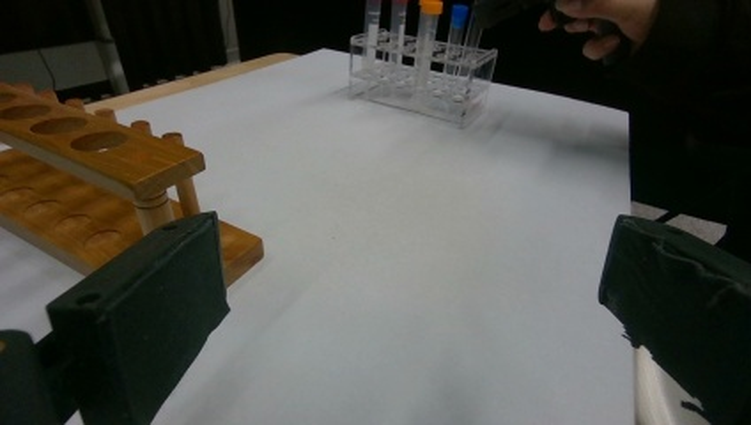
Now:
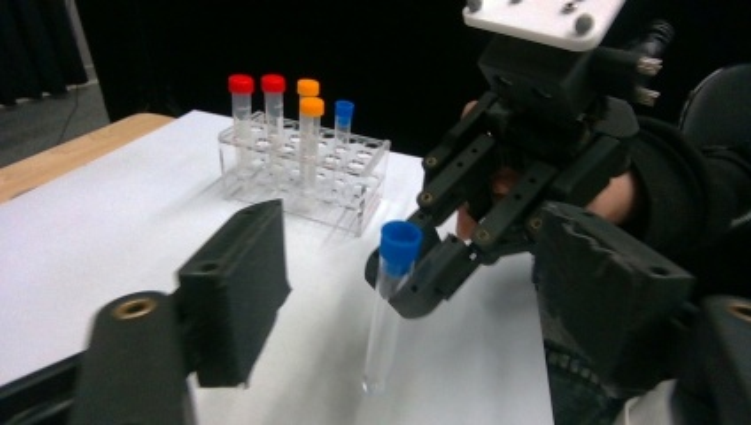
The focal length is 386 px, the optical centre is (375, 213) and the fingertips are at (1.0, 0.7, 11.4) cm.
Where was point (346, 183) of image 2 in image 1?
[455, 77]
